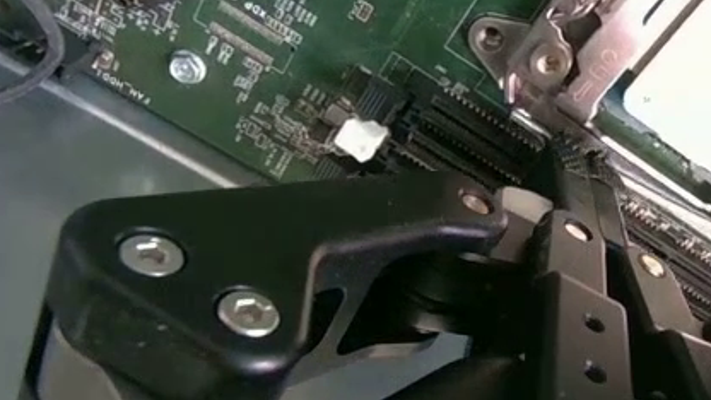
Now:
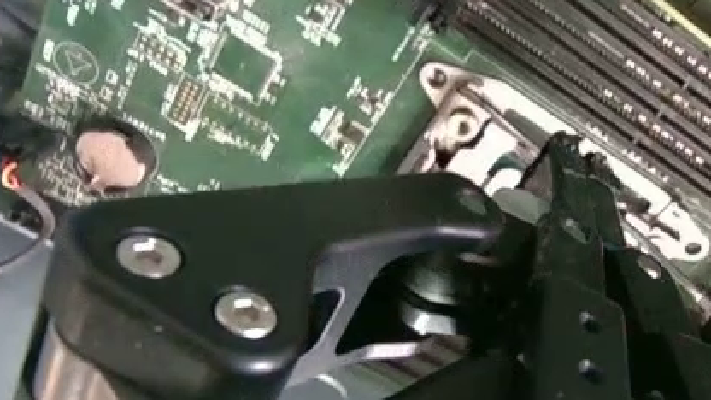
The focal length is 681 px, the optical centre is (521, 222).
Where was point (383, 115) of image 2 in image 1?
out of view
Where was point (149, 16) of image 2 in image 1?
out of view
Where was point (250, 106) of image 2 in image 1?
out of view
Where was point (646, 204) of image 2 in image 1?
out of view
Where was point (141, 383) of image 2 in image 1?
on the gripper
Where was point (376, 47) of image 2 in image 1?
out of view
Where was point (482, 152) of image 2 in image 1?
out of view
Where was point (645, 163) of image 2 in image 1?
out of view
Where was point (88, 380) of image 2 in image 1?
on the gripper
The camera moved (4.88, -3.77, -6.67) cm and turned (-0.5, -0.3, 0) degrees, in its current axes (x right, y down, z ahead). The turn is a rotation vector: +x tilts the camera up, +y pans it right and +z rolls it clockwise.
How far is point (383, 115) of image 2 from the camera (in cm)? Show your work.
Same point in image 1: out of view, so can't triangulate
Depth ≈ 19.3 cm
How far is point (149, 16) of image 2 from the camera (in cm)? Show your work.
Same point in image 1: out of view, so can't triangulate
Depth ≈ 18.0 cm
